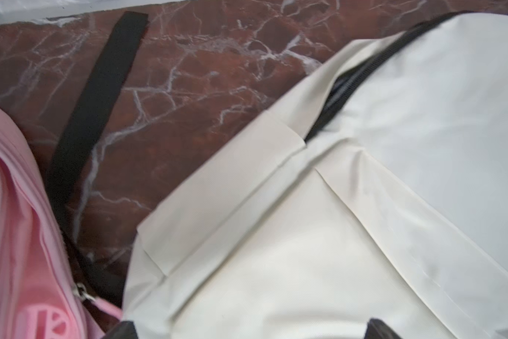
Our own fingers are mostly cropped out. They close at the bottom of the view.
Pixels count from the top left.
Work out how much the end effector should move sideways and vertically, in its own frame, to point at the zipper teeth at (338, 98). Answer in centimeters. To line the gripper up with the zipper teeth at (338, 98) in its own frame, it should move 8.1 cm right and 5.7 cm up.
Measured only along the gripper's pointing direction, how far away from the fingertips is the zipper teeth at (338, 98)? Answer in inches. The approach-axis offset between the TCP and the zipper teeth at (338, 98) is 6.9 in.
